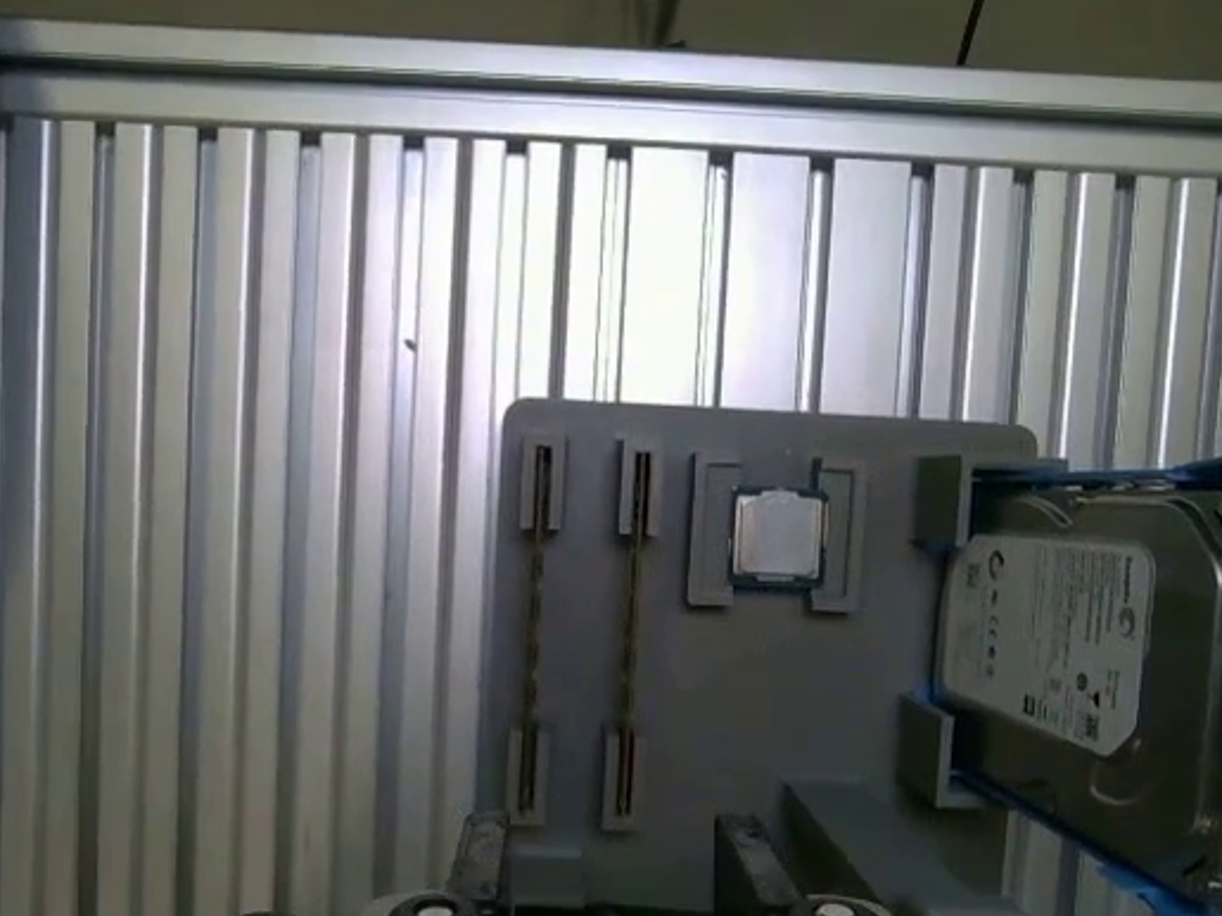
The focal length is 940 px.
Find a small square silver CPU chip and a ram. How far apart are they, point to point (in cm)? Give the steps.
Small square silver CPU chip: pixel (779, 542), depth ~ 34.8 cm
Ram: pixel (632, 637), depth ~ 35.8 cm
Gap in the image plane ~ 6.5 cm
Depth gap = 35.8 - 34.8 = 1.0 cm
Total distance = sqrt(gap in the image plane**2 + depth gap**2) = sqrt(6.5**2 + 1.0**2) = 6.6 cm
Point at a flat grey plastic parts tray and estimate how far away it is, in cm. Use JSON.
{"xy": [734, 729], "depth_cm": 36.4}
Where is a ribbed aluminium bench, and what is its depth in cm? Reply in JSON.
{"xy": [262, 565], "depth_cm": 36.7}
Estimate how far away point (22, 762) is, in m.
0.372
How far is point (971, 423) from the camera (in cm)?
36.0
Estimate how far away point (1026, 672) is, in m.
0.296
